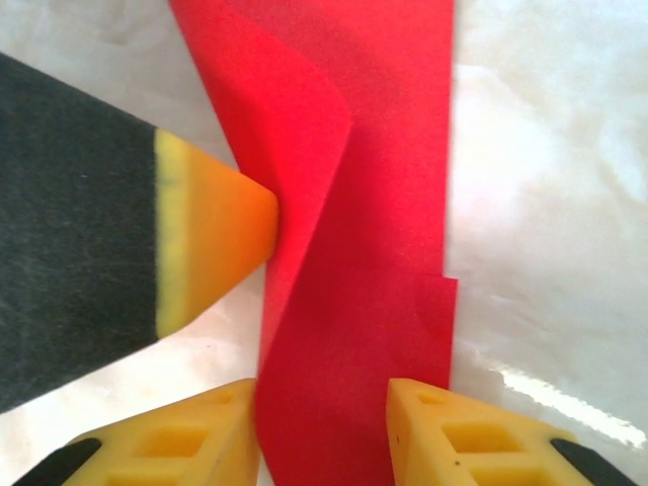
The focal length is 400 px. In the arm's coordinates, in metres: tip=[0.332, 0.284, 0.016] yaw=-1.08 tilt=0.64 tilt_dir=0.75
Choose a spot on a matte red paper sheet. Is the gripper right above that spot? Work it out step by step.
Matte red paper sheet: at (329, 90)
Spot straight below the gripper: (330, 393)
Gap right in the picture ~ 0.001 m
Gap up in the picture ~ 0.079 m
Picture right, in the arm's axes = (cos(yaw), sin(yaw)) = (cos(-1.08), sin(-1.08)) = (0.471, -0.882)
Picture up, in the arm's axes = (-sin(yaw), cos(yaw)) = (0.882, 0.471)
Move = gap right * picture right + gap up * picture up = 0.001 * (0.471, -0.882) + 0.079 * (0.882, 0.471) = (0.070, 0.036) m
Goal = tip + move = (0.332, 0.284) + (0.070, 0.036) = (0.402, 0.320) m
Distance to move = sqrt(0.070**2 + 0.036**2) = 0.079 m
Lined up (within 0.02 m)? 0.079 >= 0.02, so no
